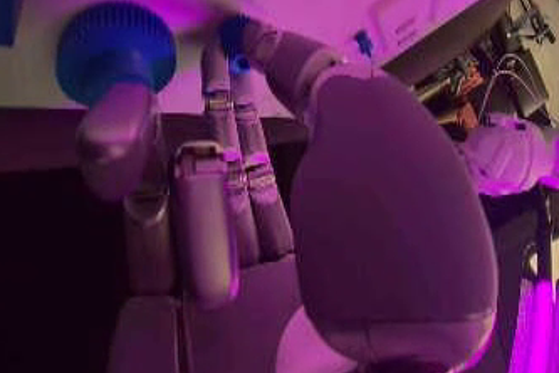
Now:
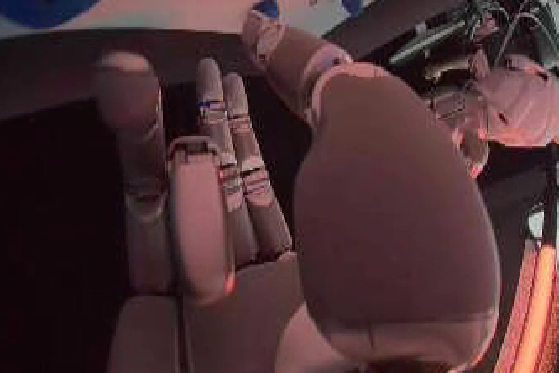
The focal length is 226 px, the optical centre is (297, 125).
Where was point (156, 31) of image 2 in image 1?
[180, 117]
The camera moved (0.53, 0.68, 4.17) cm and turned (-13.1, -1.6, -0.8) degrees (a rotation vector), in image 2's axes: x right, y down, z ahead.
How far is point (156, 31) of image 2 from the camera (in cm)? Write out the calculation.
In image 1: (180, 117)
Lens distortion: too large to triangulate
Estimated depth ~ 14.9 cm
